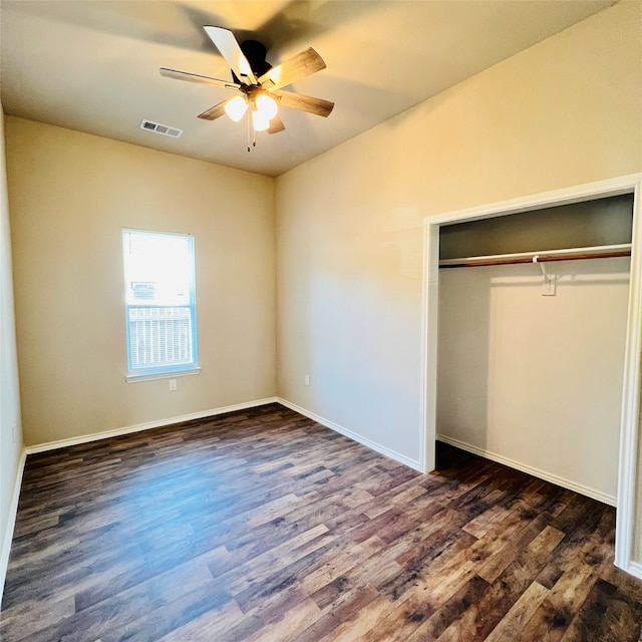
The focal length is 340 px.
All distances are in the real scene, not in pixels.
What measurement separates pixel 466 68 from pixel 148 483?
12.9 ft

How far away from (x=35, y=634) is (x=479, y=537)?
7.72 feet

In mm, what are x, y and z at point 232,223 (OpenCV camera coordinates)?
(-1128, -1243, 4344)

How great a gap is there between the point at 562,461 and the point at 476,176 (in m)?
2.32

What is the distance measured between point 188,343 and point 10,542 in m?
2.35

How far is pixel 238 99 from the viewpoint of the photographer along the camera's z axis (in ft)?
6.97

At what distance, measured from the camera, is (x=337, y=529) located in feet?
7.30

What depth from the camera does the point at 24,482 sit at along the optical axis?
108 inches

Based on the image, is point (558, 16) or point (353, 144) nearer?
point (558, 16)

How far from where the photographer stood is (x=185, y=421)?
4.10 metres

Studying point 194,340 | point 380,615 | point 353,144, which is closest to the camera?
point 380,615

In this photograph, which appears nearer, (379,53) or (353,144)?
(379,53)

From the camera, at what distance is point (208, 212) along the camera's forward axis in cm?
415

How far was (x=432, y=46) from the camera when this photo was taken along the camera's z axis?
2.15 meters

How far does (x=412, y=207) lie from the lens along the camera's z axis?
2.93m

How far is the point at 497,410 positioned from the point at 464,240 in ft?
5.41

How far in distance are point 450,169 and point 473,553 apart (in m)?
2.63

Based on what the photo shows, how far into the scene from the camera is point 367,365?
3.43 metres

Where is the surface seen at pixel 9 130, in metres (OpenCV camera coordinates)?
(-2.75, -1.68, 3.02)

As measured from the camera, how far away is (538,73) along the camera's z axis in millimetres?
2152

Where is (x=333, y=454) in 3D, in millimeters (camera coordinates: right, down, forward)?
(120, 1278, 3262)

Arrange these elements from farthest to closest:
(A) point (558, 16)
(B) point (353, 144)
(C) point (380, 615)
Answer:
1. (B) point (353, 144)
2. (A) point (558, 16)
3. (C) point (380, 615)

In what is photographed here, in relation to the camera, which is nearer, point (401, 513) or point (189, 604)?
point (189, 604)
